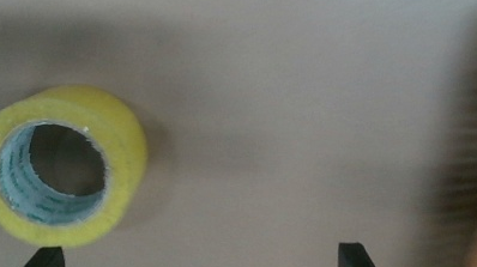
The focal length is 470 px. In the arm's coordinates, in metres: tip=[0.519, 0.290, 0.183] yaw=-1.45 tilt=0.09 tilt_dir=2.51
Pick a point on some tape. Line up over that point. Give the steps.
Tape: pixel (47, 214)
Where the gripper would land: (230, 121)
Error right in the image ≈ -0.128 m
Error up in the image ≈ -0.059 m
Image right, in the arm's axes = (cos(yaw), sin(yaw)) = (cos(-1.45), sin(-1.45)) = (0.121, -0.993)
Image up, in the arm's axes = (-sin(yaw), cos(yaw)) = (0.993, 0.121)
Move = error right × image right + error up × image up = -0.128 × (0.121, -0.993) + (-0.059) × (0.993, 0.121) = (-0.074, 0.120) m
New position = tip + move = (0.519, 0.290) + (-0.074, 0.120) = (0.445, 0.410) m
Distance to move = √((-0.074)² + 0.120²) = 0.141 m
Lined up already (within 0.02 m)? 0.141 ≥ 0.02, so no
